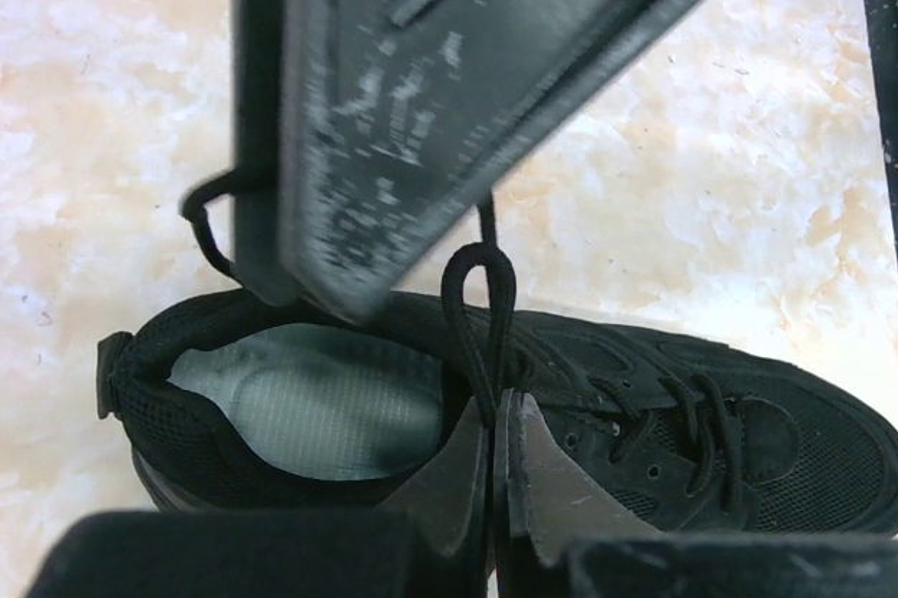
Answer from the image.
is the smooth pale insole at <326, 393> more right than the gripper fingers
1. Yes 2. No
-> 2
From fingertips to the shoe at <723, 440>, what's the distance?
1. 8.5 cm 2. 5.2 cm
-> 1
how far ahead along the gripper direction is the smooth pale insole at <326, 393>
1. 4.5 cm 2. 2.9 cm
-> 2
